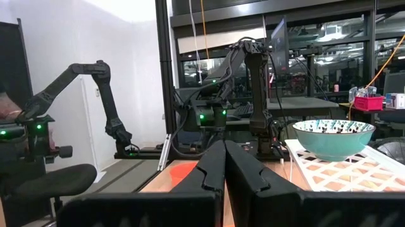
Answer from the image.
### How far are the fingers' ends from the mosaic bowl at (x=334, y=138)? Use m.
Around 0.284m

